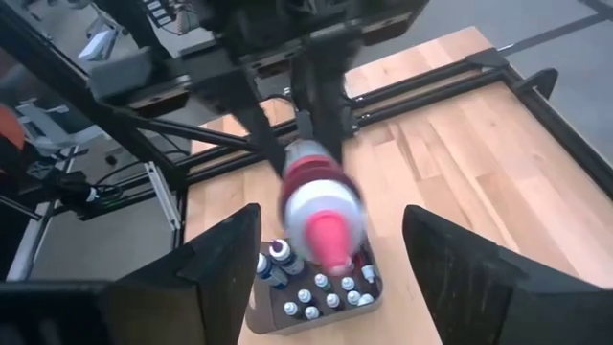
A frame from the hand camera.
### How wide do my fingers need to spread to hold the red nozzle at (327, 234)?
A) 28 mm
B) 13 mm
B

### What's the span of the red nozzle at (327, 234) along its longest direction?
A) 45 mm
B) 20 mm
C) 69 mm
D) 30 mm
B

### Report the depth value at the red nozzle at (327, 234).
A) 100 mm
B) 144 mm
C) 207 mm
A

